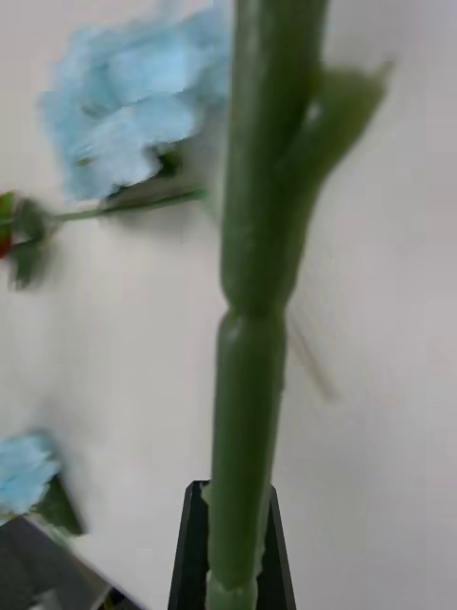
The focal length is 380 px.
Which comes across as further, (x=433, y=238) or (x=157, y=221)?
(x=157, y=221)

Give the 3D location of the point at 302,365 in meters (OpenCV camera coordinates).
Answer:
(0.055, 0.042, 0.263)

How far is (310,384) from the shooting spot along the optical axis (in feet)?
0.86

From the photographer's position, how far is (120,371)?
367mm

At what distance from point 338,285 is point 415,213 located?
0.200ft

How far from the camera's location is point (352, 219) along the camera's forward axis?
0.23 metres

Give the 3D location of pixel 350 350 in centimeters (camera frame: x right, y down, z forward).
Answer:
(8.3, 2.9, 24.3)

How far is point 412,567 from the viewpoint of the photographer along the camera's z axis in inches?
9.40

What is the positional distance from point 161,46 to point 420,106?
0.14 metres

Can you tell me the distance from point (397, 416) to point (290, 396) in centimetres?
7.1

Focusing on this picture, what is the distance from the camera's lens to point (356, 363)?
0.796ft

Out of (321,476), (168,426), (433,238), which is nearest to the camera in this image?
(433,238)

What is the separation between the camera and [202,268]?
0.30 meters

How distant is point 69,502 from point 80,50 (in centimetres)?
46.2

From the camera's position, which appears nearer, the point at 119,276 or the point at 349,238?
the point at 349,238

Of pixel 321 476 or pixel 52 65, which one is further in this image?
pixel 52 65

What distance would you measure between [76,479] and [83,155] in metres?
0.37

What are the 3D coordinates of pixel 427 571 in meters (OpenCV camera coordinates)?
(0.129, 0.168, 0.234)

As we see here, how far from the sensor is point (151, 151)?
0.21 metres

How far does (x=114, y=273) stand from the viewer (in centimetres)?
35.4

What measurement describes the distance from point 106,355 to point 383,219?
0.28 meters

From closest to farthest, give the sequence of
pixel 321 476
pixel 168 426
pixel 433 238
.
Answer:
pixel 433 238 → pixel 321 476 → pixel 168 426

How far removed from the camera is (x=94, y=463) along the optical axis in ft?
1.34
